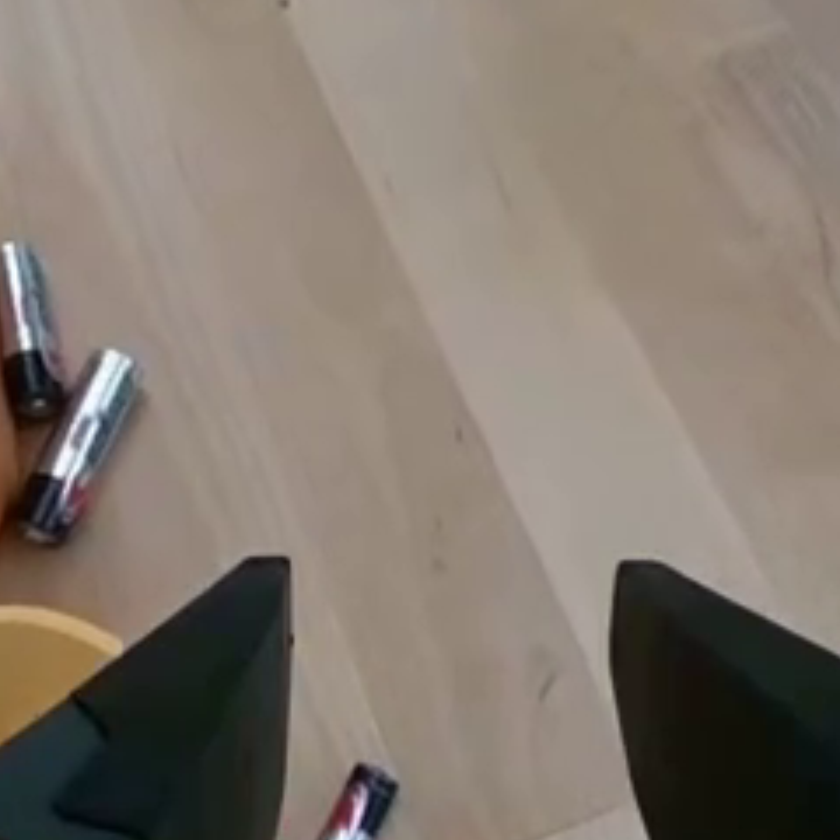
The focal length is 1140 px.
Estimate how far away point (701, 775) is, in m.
0.085
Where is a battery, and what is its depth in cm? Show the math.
Pixel: (54, 495)
Edge pixels: (33, 540), (125, 356)
Size in the image = √((125 - 33)² + (540 - 356)²) = 206 px
Real size ≈ 5.2 cm
Depth = focal length × real size / size in the image = 1140 × 5.2 / 206 = 28.8 cm
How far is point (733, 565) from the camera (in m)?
0.255
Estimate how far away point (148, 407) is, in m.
0.284
